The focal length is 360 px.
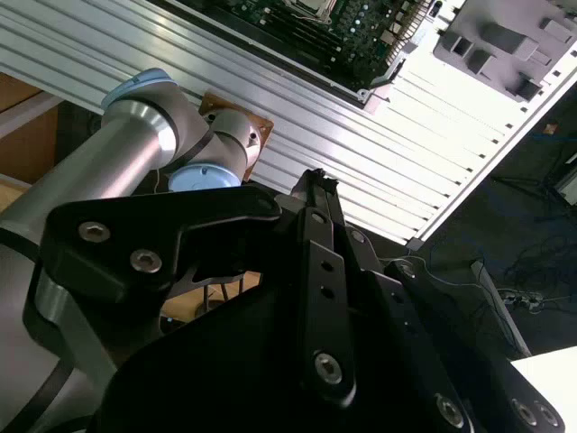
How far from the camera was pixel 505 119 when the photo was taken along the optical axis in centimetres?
52.1

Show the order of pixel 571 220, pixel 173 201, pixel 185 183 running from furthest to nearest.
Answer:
1. pixel 571 220
2. pixel 185 183
3. pixel 173 201

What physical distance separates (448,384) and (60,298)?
85mm

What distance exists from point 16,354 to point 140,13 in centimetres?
42.2

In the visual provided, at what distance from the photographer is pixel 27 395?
0.258 metres

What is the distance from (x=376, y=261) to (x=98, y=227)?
8.3 cm

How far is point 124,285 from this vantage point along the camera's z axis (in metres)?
0.069

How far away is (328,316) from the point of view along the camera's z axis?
7.8 centimetres

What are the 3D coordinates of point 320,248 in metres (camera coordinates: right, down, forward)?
(0.009, 0.010, 0.101)

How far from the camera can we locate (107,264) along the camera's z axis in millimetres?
71

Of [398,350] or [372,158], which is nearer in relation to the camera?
[398,350]

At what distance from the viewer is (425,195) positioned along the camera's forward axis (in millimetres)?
610

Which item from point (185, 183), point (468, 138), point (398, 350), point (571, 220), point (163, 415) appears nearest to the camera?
point (163, 415)

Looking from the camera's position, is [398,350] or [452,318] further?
[452,318]

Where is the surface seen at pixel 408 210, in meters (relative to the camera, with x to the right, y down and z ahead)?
(0.215, -0.005, 0.631)

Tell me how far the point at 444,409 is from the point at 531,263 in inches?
79.20

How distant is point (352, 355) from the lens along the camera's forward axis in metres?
0.071

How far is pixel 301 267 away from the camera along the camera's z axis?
0.091 metres

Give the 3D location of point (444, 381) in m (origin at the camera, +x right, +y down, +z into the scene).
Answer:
(0.033, 0.035, 0.074)

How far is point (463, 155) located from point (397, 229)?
6.78 inches

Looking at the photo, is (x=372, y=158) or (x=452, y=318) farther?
(x=372, y=158)

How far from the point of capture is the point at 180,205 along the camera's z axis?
3.85 inches
